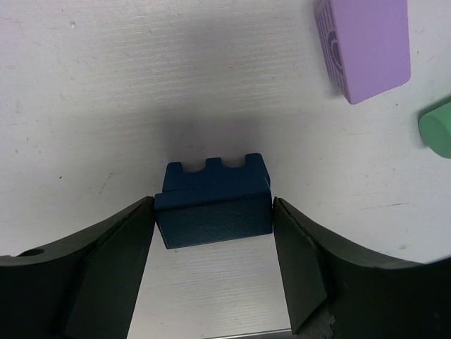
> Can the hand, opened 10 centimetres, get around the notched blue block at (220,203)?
Yes.
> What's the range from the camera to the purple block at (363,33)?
11.8 centimetres.
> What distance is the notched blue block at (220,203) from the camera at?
13.7 centimetres.
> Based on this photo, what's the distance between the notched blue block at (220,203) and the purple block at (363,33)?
9.9 centimetres.
